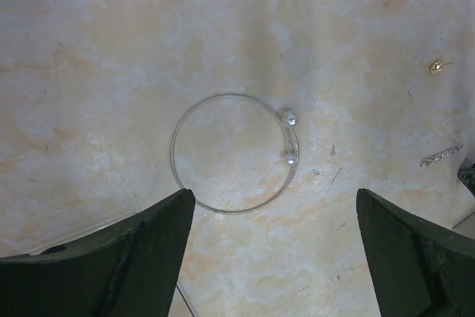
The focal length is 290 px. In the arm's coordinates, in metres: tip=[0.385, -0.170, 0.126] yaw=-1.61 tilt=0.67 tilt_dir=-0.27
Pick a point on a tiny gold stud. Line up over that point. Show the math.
Tiny gold stud: at (437, 66)
Going straight down, the gripper lands at: (251, 154)
Offset right in the image: about 0.175 m
Offset up in the image: about 0.078 m
Image right, in the arm's axes = (cos(yaw), sin(yaw)) = (cos(-1.61), sin(-1.61)) = (-0.039, -0.999)
Image up, in the arm's axes = (-sin(yaw), cos(yaw)) = (0.999, -0.039)
Move = offset right * image right + offset up * image up = 0.175 * (-0.039, -0.999) + 0.078 * (0.999, -0.039) = (0.071, -0.178) m
Target = tip + move = (0.385, -0.170) + (0.071, -0.178) = (0.456, -0.348) m
Distance to move = sqrt(0.071^2 + (-0.178)^2) = 0.192 m
Lined up before moving (within 0.02 m)? 0.192 >= 0.02, so no
